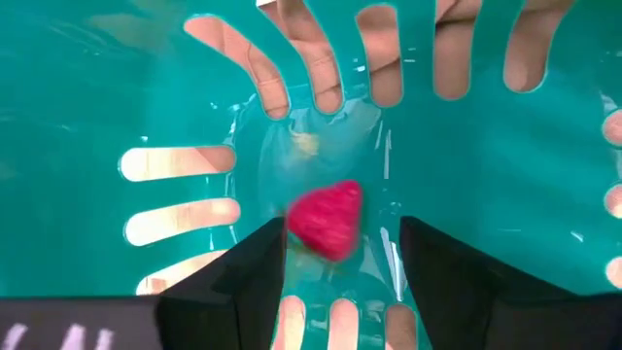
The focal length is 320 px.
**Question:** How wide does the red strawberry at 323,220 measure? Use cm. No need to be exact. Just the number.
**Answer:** 3

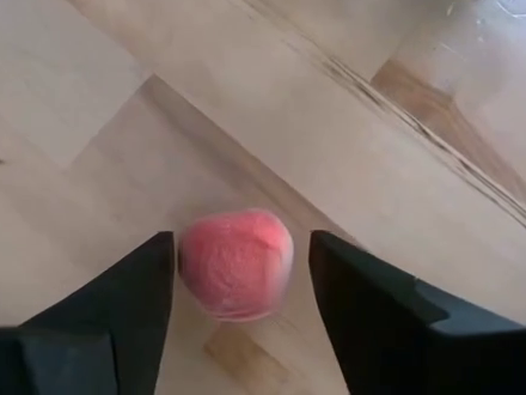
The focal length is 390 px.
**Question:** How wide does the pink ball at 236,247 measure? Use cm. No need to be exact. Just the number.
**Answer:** 3

